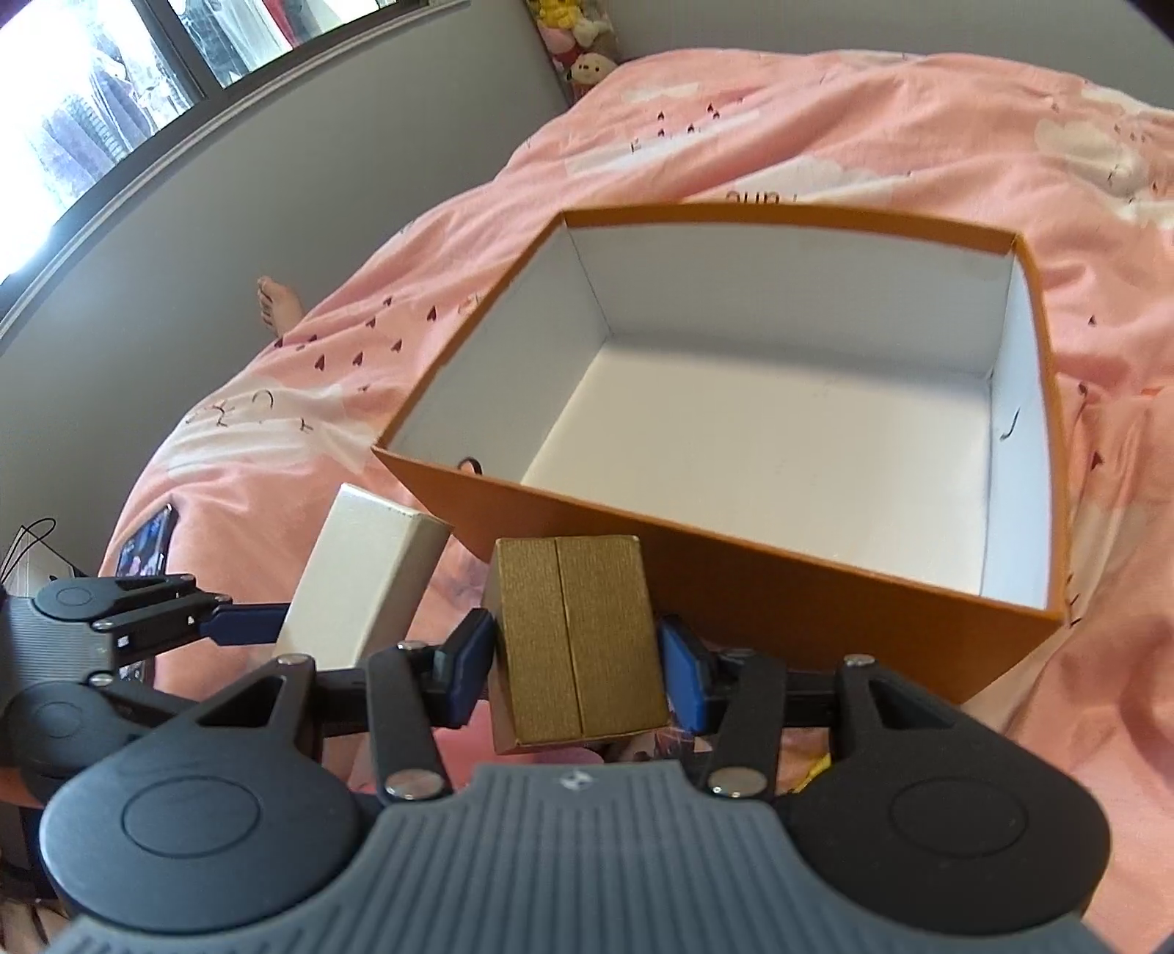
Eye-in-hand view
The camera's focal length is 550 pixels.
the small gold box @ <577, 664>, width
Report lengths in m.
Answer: Roughly 0.039 m
